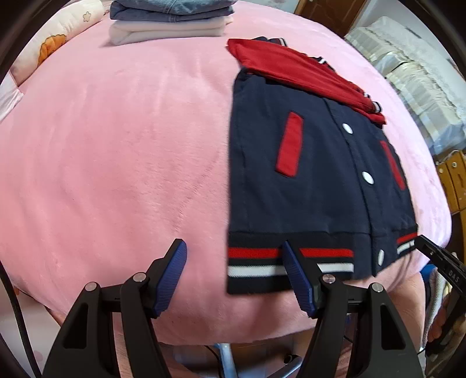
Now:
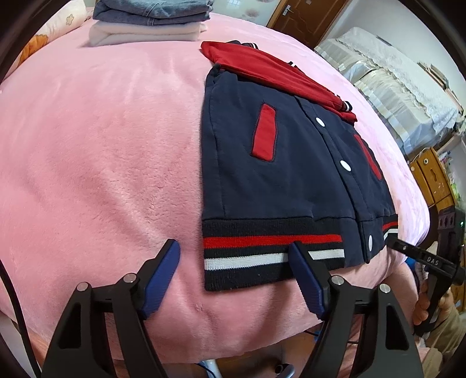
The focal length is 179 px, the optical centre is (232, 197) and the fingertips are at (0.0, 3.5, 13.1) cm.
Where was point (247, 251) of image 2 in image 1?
[266, 261]
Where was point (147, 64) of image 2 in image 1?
[174, 67]
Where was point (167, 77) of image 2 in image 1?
[195, 83]
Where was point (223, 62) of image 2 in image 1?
[251, 64]
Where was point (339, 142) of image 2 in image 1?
[364, 151]
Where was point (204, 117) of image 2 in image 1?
[232, 129]
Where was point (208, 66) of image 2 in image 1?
[236, 68]
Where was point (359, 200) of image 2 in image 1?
[375, 214]
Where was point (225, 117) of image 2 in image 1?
[252, 129]
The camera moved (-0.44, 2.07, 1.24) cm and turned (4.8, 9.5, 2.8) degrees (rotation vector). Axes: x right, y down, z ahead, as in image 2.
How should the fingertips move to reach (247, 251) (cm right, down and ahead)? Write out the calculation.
Same point in image 1: (266, 261)
Lens distortion: too large to triangulate
Estimated depth ≈ 9.9 cm
Right of the camera = (x - centre x) * depth / focal length = (247 - 232) * 9.9 / 179 = 0.8 cm
Down from the camera = (y - centre y) * depth / focal length = (251 - 197) * 9.9 / 179 = 3.0 cm
Offset = (right, down, depth) - fingertips = (0.8, 3.0, 9.9) - (0.0, 3.5, 13.1) = (0.8, -0.5, -3.2) cm
Is that point where the fingertips would close? maybe
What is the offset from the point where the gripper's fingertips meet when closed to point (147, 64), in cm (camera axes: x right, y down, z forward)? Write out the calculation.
Same point in image 1: (174, 67)
Lens distortion: too large to triangulate
Estimated depth ≈ 15.3 cm
Right of the camera ≈ -10.2 cm
Down from the camera ≈ -16.1 cm
Offset = (right, down, depth) - fingertips = (-10.2, -16.1, 15.3) - (0.0, 3.5, 13.1) = (-10.2, -19.6, 2.2) cm
Is that point where the fingertips would close? no
